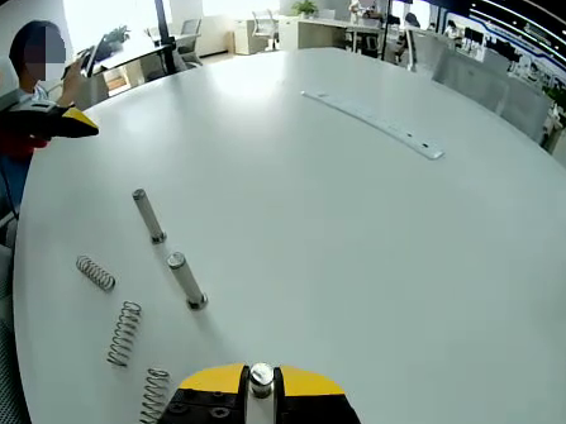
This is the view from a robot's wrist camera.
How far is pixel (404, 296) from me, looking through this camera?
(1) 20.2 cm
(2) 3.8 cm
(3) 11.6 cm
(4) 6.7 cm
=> 1
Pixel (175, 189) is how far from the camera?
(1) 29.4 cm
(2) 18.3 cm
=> 1
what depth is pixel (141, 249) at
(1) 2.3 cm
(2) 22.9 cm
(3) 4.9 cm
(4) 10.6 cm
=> 2
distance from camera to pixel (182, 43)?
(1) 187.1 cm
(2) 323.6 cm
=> 1
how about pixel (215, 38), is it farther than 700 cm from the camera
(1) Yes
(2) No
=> 2
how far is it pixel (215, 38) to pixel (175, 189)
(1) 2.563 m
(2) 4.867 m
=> 2
